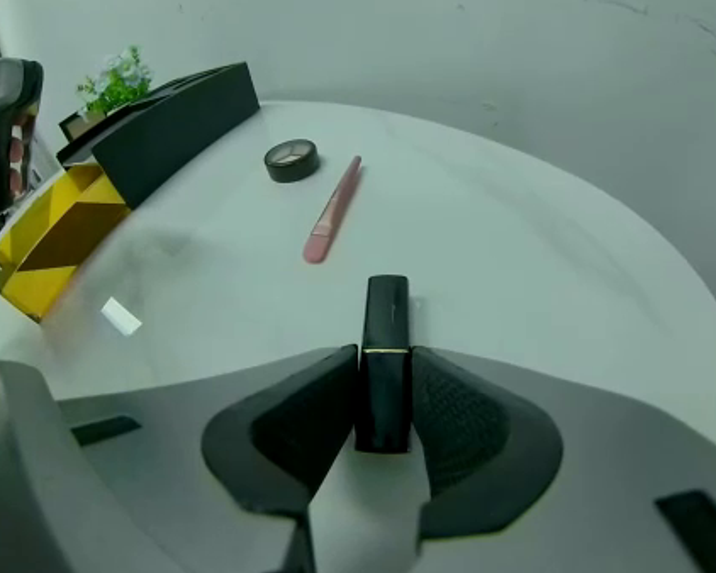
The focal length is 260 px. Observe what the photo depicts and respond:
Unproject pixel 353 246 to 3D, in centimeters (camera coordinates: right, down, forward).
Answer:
(-0.3, -2.5, 16.4)

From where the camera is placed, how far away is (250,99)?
317 millimetres

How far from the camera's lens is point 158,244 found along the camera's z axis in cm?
19.4

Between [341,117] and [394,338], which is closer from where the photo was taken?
[394,338]

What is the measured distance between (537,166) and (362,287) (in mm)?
191

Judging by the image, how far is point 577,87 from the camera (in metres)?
0.20

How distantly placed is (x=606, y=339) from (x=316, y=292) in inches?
6.44

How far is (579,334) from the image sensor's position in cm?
10.9

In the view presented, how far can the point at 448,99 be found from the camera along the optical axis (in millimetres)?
284

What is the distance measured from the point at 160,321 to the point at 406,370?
15.6 centimetres

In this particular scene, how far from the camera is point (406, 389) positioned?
112 millimetres

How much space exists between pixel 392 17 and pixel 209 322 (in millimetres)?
393

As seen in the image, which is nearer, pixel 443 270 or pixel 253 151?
pixel 443 270

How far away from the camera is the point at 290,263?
16.5cm

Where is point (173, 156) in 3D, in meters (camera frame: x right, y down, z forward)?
(-0.227, -0.142, 0.250)

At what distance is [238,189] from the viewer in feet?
0.72

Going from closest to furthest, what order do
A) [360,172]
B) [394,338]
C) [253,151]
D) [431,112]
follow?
[394,338], [360,172], [253,151], [431,112]

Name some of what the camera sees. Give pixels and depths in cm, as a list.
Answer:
- pink pencil [333, 209]: 17.8 cm
- black lipstick tube [385, 355]: 11.6 cm
- small round compact [290, 160]: 20.2 cm
